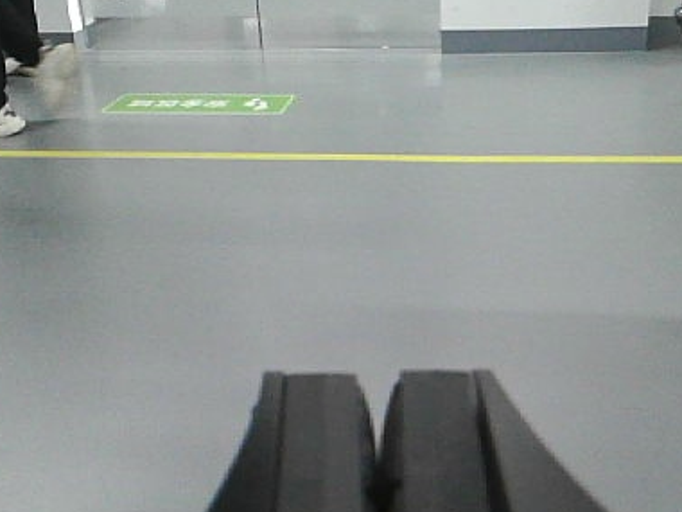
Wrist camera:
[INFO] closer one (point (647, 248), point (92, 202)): point (647, 248)
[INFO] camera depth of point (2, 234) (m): 2.49
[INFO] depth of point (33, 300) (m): 2.14
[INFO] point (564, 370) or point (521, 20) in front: point (564, 370)
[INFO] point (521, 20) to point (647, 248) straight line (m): 2.10
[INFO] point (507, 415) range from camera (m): 0.12
